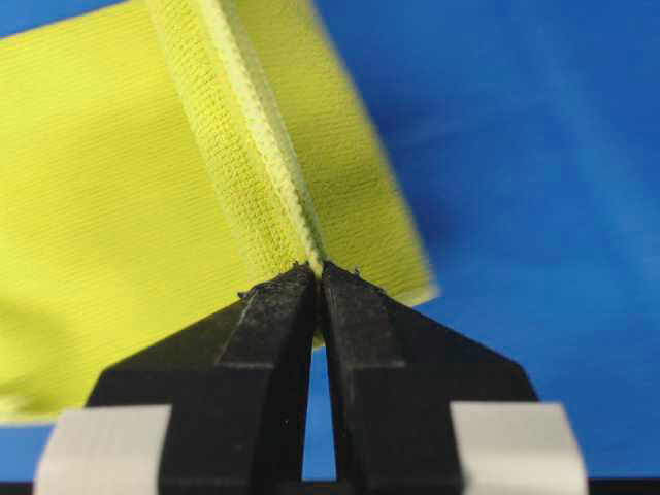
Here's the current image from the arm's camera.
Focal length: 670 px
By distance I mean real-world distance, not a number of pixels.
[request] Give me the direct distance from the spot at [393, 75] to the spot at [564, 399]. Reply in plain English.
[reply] As the crow flies, the spot at [393, 75] to the spot at [564, 399] is 14.5 centimetres.
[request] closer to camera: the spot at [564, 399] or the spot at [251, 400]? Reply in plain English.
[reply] Between the spot at [564, 399] and the spot at [251, 400], the one closer to the camera is the spot at [251, 400].
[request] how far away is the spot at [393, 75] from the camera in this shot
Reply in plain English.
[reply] The spot at [393, 75] appears at a camera distance of 27.3 centimetres.
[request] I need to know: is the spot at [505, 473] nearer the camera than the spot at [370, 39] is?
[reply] yes
